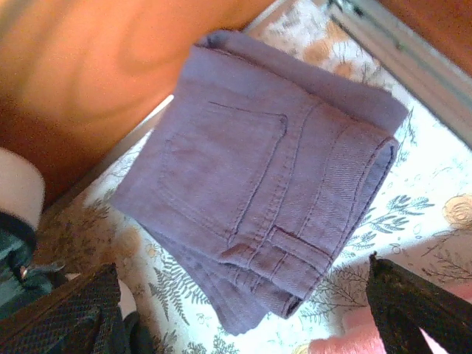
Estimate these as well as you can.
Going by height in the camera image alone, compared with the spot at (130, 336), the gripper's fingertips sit higher.
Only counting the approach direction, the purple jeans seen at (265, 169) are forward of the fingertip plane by 6.6 in.
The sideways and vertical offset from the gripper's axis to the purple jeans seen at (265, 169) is 0.9 in to the right and 1.6 in down.
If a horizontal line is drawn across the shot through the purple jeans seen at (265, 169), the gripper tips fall below it.
